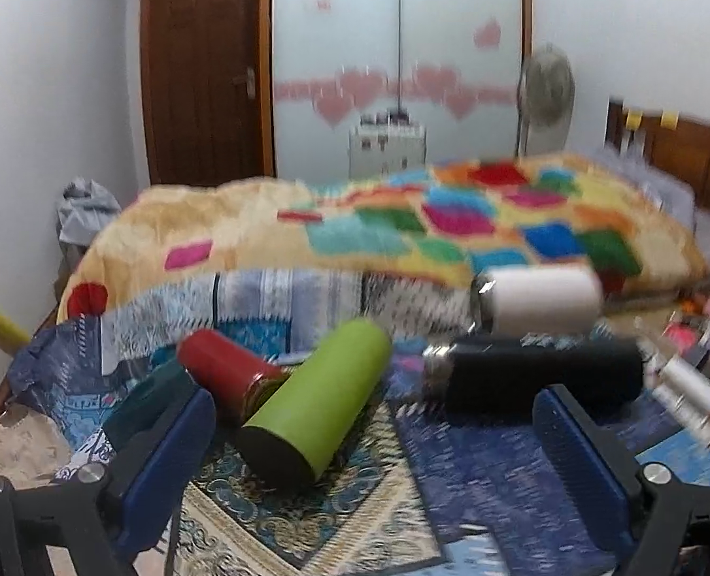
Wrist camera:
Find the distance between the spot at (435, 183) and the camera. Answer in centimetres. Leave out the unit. 108.4
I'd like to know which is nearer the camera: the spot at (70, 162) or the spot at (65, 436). spot at (65, 436)
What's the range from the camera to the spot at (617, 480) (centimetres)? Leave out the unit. 6.3
